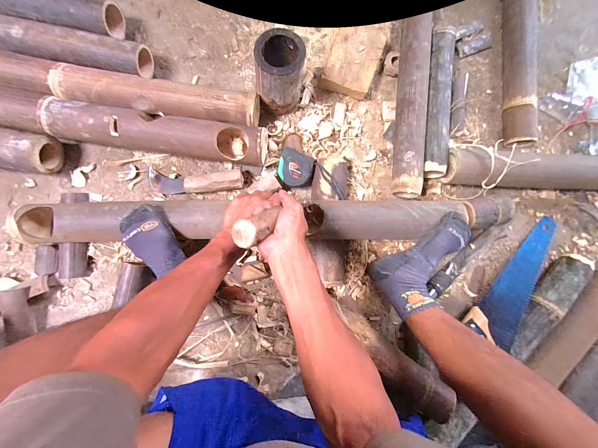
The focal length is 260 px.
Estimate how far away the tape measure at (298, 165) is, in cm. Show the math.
Opposite edges: (290, 147), (290, 188)
True span: about 9.2 cm
Apparent span = 188 - 147 = 41 px
Distance from the camera = focal length * true span / apparent span = 260 * 9.2 / 41 = 58.3 cm
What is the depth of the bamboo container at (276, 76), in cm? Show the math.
Opposite edges: (279, 28), (279, 115)
True span: about 18.5 cm
Apparent span = 115 - 28 = 87 px
Distance from the camera = focal length * true span / apparent span = 260 * 18.5 / 87 = 55.3 cm
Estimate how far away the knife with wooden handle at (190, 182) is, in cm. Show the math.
Opposite edges: (148, 179), (244, 183)
True span: about 21.3 cm
Apparent span = sqrt((244 - 148)^2 + (183 - 179)^2) = 96 px
Distance from the camera = focal length * true span / apparent span = 260 * 21.3 / 96 = 57.7 cm
